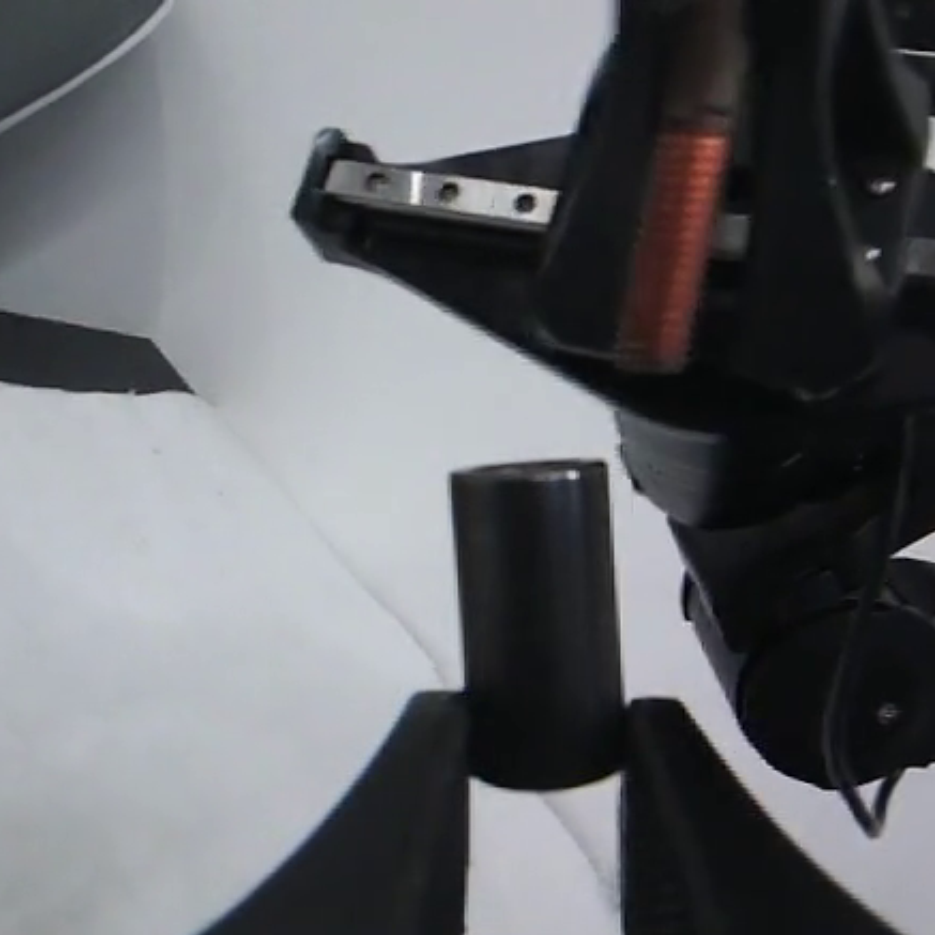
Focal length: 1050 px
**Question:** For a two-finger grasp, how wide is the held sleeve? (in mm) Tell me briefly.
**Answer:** Just about 17 millimeters.

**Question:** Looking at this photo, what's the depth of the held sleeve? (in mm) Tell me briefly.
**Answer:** Close to 110 millimeters.

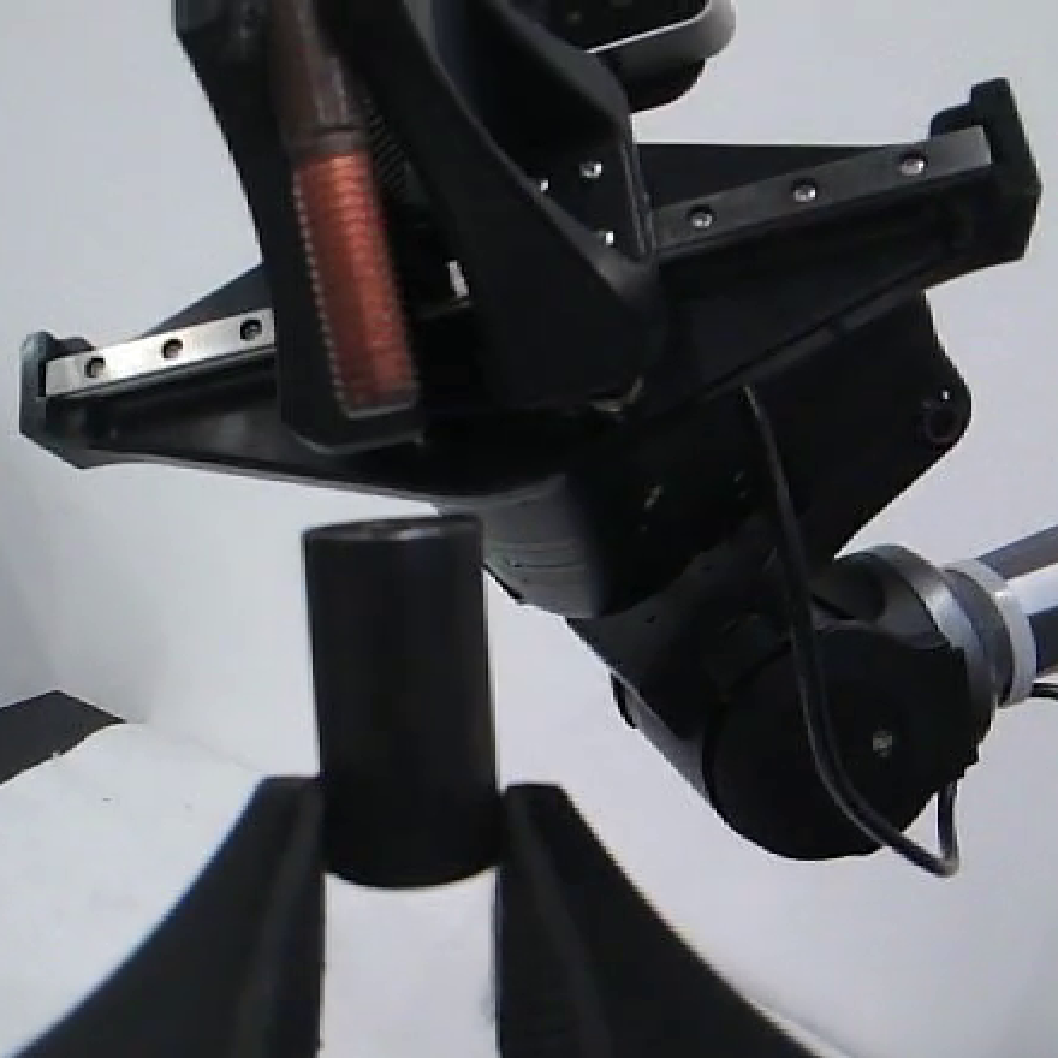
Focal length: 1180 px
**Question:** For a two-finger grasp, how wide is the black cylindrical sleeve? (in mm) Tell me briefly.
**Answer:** Just about 17 millimeters.

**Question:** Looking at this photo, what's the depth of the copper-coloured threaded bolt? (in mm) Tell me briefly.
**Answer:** Close to 139 millimeters.

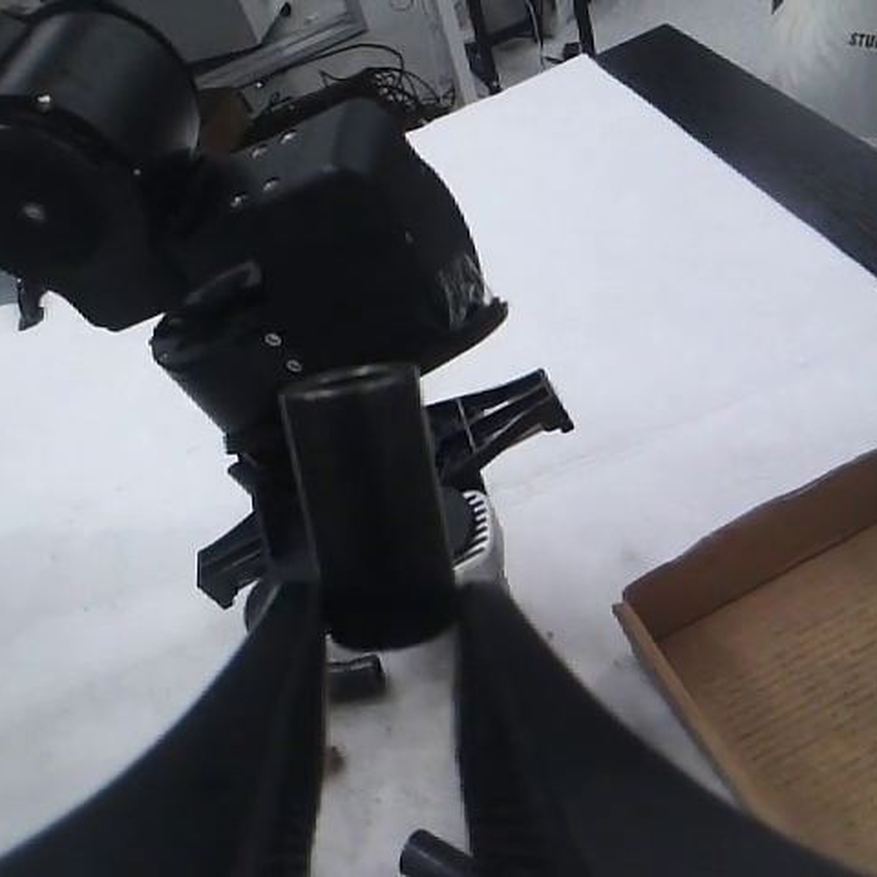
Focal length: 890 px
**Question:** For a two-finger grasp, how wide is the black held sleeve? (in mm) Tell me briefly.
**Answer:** Just about 17 millimeters.

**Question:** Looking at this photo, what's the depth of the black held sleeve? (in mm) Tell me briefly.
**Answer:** Close to 111 millimeters.

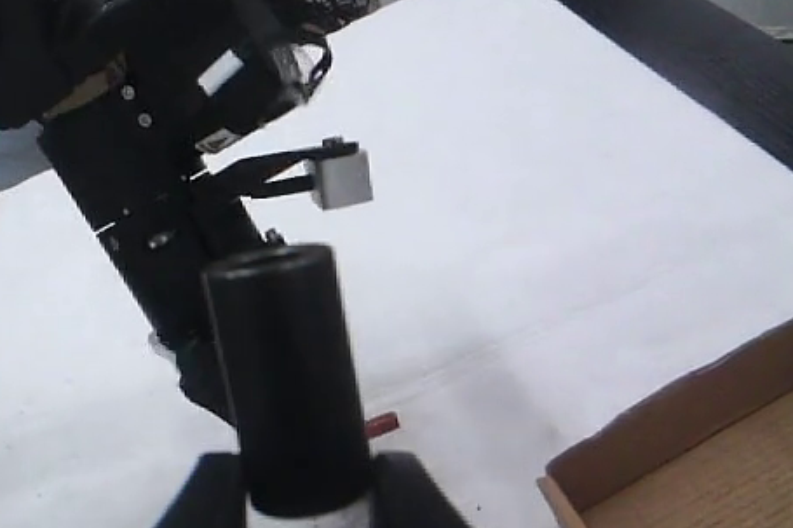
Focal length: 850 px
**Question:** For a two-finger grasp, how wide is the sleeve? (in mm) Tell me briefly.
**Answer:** Just about 17 millimeters.

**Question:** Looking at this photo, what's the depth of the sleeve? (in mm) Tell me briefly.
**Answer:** Close to 110 millimeters.

